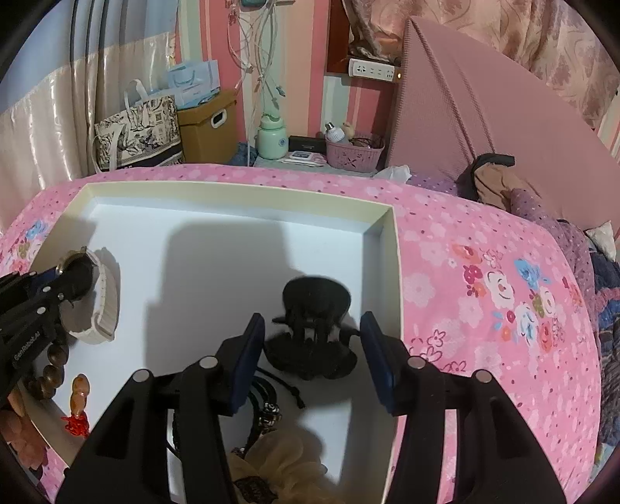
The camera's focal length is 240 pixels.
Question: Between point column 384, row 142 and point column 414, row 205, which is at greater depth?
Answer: I think point column 384, row 142.

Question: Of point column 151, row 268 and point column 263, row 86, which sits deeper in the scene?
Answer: Point column 263, row 86 is further away.

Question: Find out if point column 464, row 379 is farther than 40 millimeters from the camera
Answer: Yep

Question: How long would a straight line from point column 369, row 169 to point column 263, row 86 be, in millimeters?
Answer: They're about 476 millimeters apart.

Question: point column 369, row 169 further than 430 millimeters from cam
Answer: Yep

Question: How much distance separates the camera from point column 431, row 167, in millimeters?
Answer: Somewhere near 680 millimeters.

